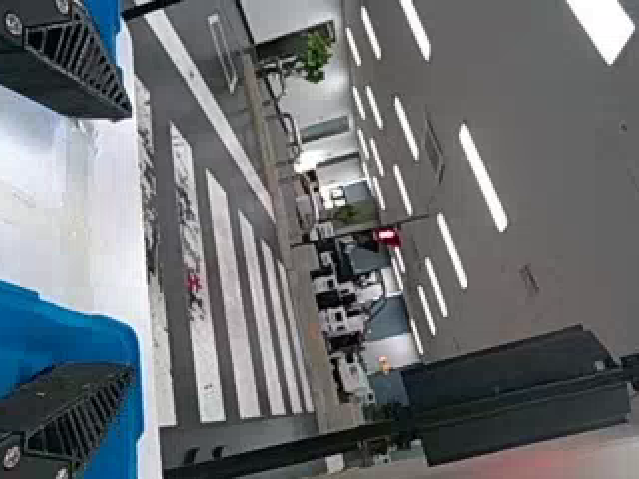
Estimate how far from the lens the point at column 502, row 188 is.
14.3ft
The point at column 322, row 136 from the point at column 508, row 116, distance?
14.2ft
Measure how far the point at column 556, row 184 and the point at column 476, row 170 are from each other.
4.7ft
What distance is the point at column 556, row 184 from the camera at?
11.0ft
